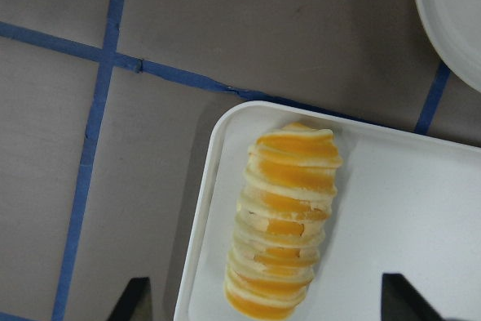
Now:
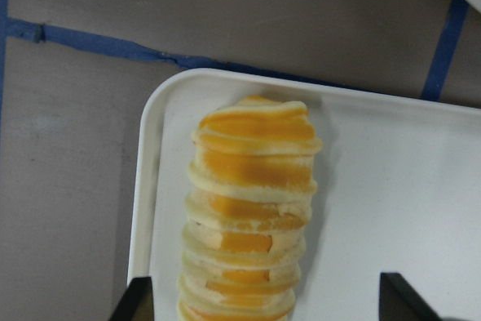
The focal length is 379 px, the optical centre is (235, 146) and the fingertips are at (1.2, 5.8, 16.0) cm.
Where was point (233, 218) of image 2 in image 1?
[279, 209]
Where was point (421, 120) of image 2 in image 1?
[414, 147]
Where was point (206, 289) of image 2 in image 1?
[253, 261]
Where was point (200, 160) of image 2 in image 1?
[256, 167]
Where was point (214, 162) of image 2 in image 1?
[268, 168]
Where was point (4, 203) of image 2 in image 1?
[94, 191]
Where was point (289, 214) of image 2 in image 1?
[317, 209]
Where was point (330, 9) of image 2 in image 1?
[353, 64]
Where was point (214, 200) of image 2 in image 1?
[265, 196]
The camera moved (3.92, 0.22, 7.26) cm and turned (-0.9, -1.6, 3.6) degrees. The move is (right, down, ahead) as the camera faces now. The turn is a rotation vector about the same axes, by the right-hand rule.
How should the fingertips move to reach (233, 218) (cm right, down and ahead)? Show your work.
Match in image 1: (279, 209)
Lens distortion: small
With the camera's turn undone = (279, 209) rotated by (0.9, 1.6, -3.6) degrees = (293, 200)
Shift in x = 293 - 233 = 60 px
Pixels from centre = 293 - 235 = 58 px
Depth = (focal length * move right - pixels from centre * move ahead) / shift = (379 * 3.92 - 58 * 7.26) / 60 = (1485.68 - 421.08) / 60 = 1064.6 / 60 = 17.7 cm
Right of the camera = (x - centre x) * depth / focal length = (233 - 235) * 17.7 / 379 = -0.1 cm
Down from the camera = (y - centre y) * depth / focal length = (218 - 146) * 17.7 / 379 = 3.4 cm
Offset = (right, down, depth) - fingertips = (-0.1, 3.4, 17.7) - (1.2, 5.8, 16.0) = (-1.3, -2.4, 1.7) cm
If I closed now, would that point be between the fingertips? no
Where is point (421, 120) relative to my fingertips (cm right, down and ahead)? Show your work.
Match in image 1: (414, 147)
Lens distortion: small
With the camera's turn undone = (414, 147) rotated by (0.9, 1.6, -3.6) degrees = (427, 129)
Shift in y = 129 - 120 = 9 px, too small to triangulate
Estimated depth ~ 20.9 cm
Right of the camera = (x - centre x) * depth / focal length = (421 - 235) * 20.9 / 379 = 10.3 cm
Down from the camera = (y - centre y) * depth / focal length = (120 - 146) * 20.9 / 379 = -1.4 cm
Offset = (right, down, depth) - fingertips = (10.3, -1.4, 20.9) - (1.2, 5.8, 16.0) = (9.1, -7.2, 4.9) cm
If I closed now, would that point be between the fingertips? no
